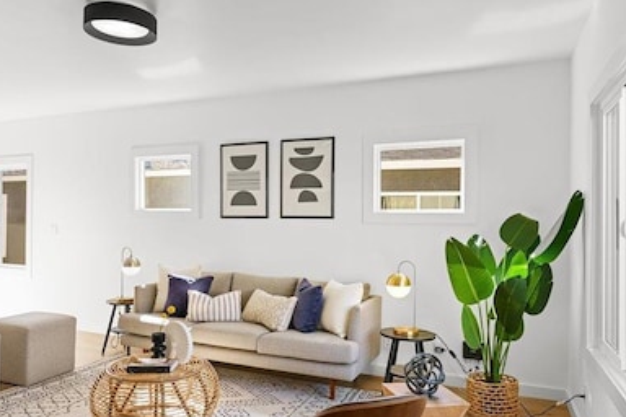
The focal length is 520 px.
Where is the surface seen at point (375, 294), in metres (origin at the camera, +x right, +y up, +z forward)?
(0.54, -0.75, 4.54)

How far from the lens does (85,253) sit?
585 centimetres

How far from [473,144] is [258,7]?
213 cm

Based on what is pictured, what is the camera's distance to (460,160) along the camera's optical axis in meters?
4.32

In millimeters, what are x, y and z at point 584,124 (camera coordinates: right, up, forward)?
(1639, 508, 3228)

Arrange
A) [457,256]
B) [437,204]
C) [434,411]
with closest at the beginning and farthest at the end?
[434,411] → [457,256] → [437,204]

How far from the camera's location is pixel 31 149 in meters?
6.14

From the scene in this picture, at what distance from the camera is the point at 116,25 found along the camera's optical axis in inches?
112

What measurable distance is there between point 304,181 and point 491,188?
1.63m

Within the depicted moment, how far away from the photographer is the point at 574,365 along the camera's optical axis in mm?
3611

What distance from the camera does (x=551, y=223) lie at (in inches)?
158

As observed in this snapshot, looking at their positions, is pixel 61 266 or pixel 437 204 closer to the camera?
pixel 437 204

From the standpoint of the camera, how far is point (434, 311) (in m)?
4.32

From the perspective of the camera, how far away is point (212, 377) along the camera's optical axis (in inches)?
126

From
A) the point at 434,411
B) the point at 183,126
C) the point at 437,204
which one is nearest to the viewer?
the point at 434,411

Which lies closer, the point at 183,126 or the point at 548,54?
the point at 548,54

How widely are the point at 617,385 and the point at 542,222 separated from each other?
1.91 m

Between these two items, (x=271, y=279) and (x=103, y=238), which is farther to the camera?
(x=103, y=238)

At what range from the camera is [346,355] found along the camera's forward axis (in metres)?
3.68

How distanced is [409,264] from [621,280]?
189cm

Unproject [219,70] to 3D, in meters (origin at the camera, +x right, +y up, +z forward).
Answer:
(-0.77, 1.12, 4.21)

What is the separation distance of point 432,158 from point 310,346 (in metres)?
1.87

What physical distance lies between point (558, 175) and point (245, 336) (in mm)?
2663
